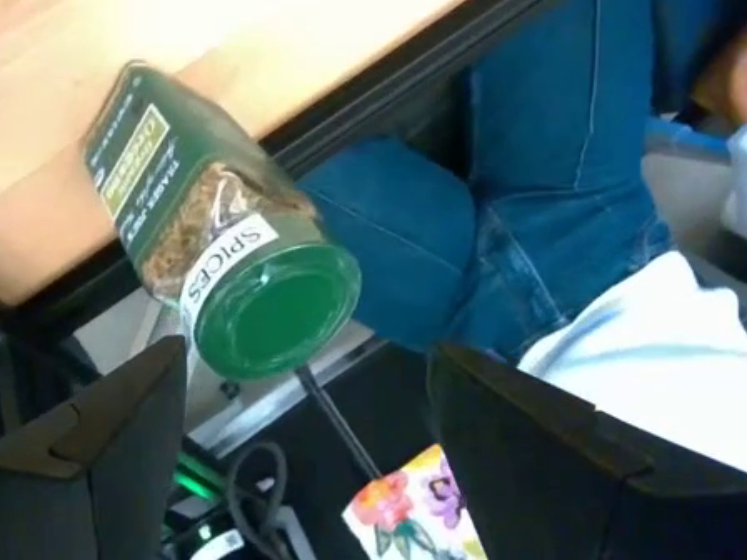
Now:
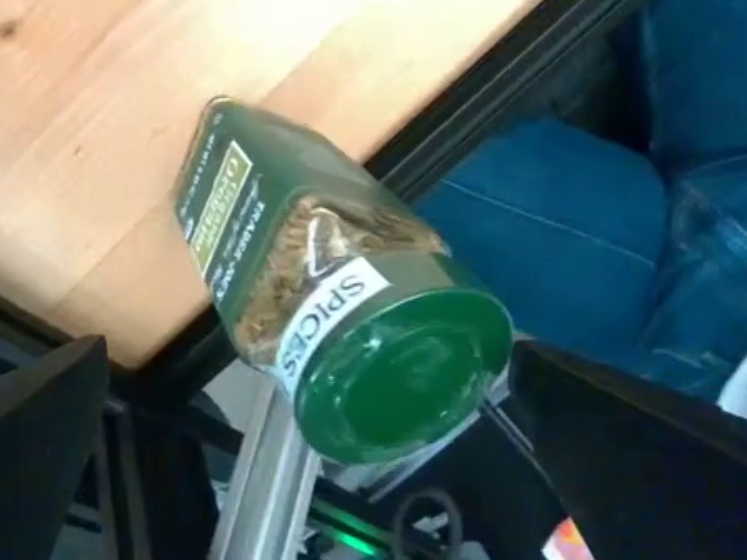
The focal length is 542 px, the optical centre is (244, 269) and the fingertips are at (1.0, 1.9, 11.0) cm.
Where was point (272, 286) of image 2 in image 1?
[180, 232]
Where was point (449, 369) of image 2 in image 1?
[314, 306]
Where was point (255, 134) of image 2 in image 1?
[171, 101]
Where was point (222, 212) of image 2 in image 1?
[137, 166]
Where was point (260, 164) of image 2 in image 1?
[177, 128]
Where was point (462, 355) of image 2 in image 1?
[324, 297]
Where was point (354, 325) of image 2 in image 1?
[250, 264]
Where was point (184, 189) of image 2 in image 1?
[96, 140]
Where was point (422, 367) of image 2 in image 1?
[296, 302]
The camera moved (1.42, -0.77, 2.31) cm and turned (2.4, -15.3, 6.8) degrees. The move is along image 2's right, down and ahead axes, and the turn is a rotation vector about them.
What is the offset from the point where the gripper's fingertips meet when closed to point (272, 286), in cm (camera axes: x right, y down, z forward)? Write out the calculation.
Same point in image 1: (180, 232)
Lens distortion: small
Corrected for the turn = (180, 232) rotated by (-2.4, 15.3, -6.8) degrees = (323, 254)
Disparity in x = 323 - 272 = 51 px
Pixels from centre = 323 - 244 = 79 px
Depth = (focal length · move right - pixels from centre · move ahead) / disparity = (542 · 1.42 - 79 · 2.31) / 51 = (769.64 - 182.49) / 51 = 587.15 / 51 = 11.5 cm
Right of the camera = (x - centre x) · depth / focal length = (272 - 244) · 11.5 / 542 = 0.6 cm
Down from the camera = (y - centre y) · depth / focal length = (286 - 269) · 11.5 / 542 = 0.4 cm
Offset = (right, down, depth) - fingertips = (0.6, 0.4, 11.5) - (1.0, 1.9, 11.0) = (-0.4, -1.5, 0.5) cm
Between the fingers? maybe
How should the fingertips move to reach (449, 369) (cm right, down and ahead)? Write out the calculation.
Same point in image 1: (314, 306)
Lens distortion: small
Corrected for the turn = (314, 306) rotated by (-2.4, 15.3, -6.8) degrees = (476, 314)
Disparity in y = 314 - 369 = -55 px
Pixels from centre = 314 - 269 = 45 px
Depth = (focal length · move down - pixels from centre · move ahead) / disparity = (542 · (-0.77) - 45 · 2.31) / (-55) = (-417.34 - 103.95) / (-55) = -521.29 / (-55) = 9.5 cm
Right of the camera = (x - centre x) · depth / focal length = (449 - 244) · 9.5 / 542 = 3.6 cm
Down from the camera = (y - centre y) · depth / focal length = (369 - 269) · 9.5 / 542 = 1.8 cm
Offset = (right, down, depth) - fingertips = (3.6, 1.8, 9.5) - (1.0, 1.9, 11.0) = (2.6, -0.1, -1.5) cm
Between the fingers? maybe
